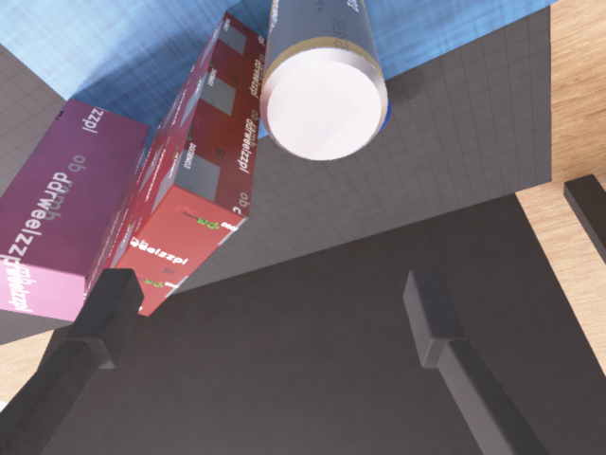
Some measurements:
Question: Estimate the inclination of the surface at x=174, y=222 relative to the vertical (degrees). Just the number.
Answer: 90

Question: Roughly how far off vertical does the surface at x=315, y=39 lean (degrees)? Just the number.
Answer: 0

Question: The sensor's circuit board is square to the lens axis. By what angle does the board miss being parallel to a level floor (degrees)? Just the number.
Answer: 51

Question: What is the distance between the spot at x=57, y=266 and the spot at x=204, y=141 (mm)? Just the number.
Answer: 137

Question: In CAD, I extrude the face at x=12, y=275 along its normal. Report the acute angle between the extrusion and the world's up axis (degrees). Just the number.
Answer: 0

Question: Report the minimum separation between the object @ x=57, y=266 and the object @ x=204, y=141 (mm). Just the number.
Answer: 7

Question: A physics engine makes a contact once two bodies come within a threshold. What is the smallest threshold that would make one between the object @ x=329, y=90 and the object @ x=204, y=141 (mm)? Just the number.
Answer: 8

